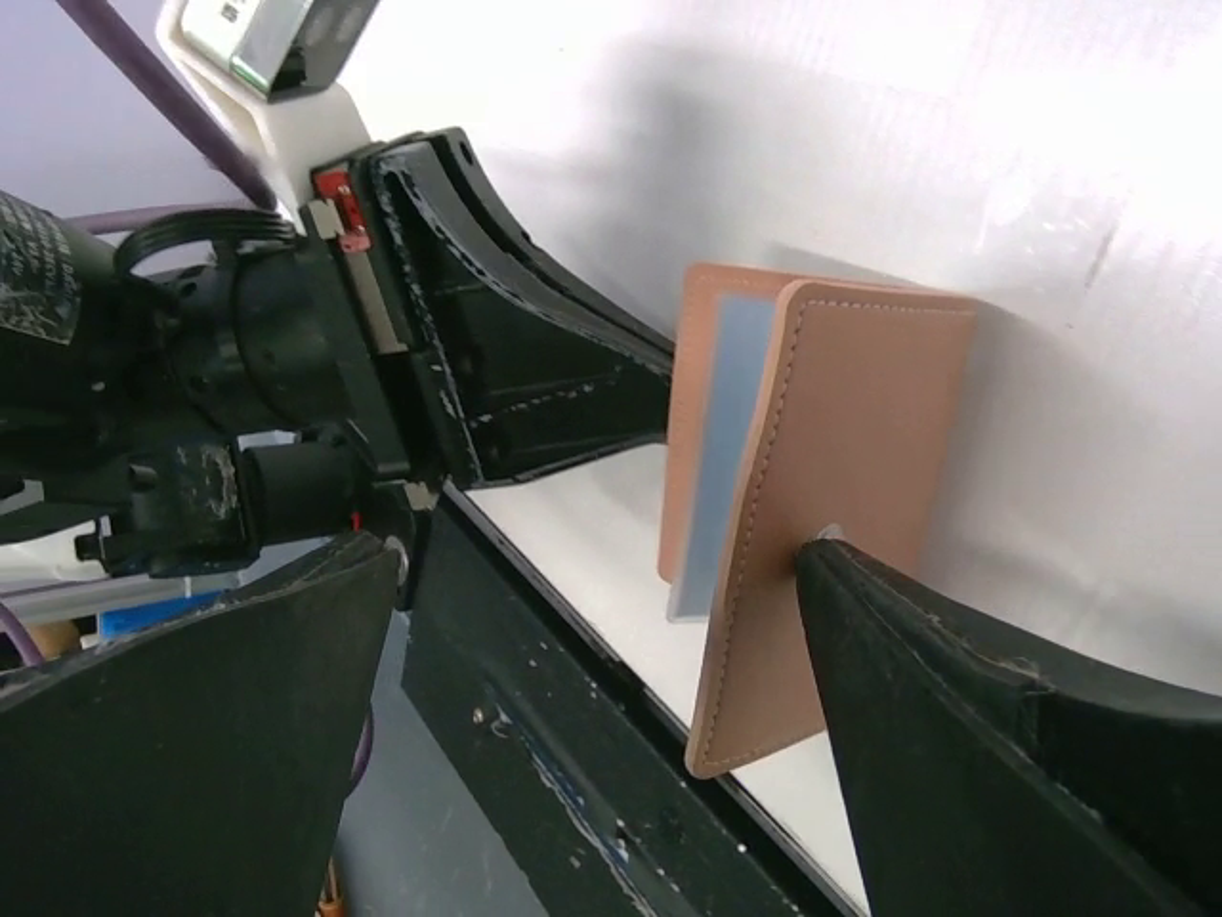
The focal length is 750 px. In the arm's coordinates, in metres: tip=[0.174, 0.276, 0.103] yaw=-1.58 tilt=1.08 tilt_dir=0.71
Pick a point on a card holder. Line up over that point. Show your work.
Card holder: at (863, 363)
Going straight down, the gripper lands at: (863, 489)
Error right in the image ≈ 0.031 m
Error up in the image ≈ 0.037 m
Image right, in the arm's axes = (cos(yaw), sin(yaw)) = (cos(-1.58), sin(-1.58)) = (-0.009, -1.000)
Image up, in the arm's axes = (-sin(yaw), cos(yaw)) = (1.000, -0.009)
Move = error right × image right + error up × image up = 0.031 × (-0.009, -1.000) + 0.037 × (1.000, -0.009) = (0.037, -0.031) m
Target = tip + move = (0.174, 0.276) + (0.037, -0.031) = (0.211, 0.245) m
Distance to move = √(0.037² + (-0.031)²) = 0.048 m
Lined up to begin with (within 0.02 m)? 0.048 ≥ 0.02, so no
